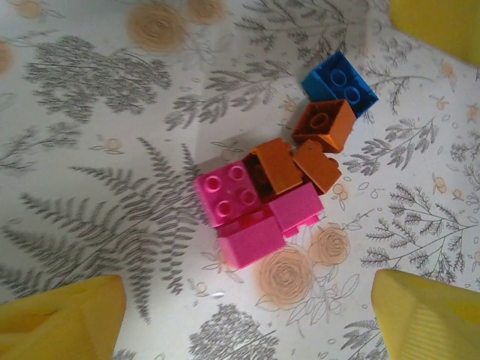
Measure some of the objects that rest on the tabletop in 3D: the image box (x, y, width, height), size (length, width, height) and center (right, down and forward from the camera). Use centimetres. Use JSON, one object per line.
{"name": "pink toy brick", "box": [217, 206, 69, 62], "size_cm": [3.3, 2.5, 3.2], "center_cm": [0.3, 3.5, 17.8]}
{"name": "orange toy brick", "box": [244, 138, 59, 61], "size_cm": [3.1, 2.4, 3.1], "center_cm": [1.9, -0.5, 19.0]}
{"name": "orange toy brick", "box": [292, 100, 64, 53], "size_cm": [3.4, 3.0, 3.6], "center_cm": [5.7, -3.6, 20.5]}

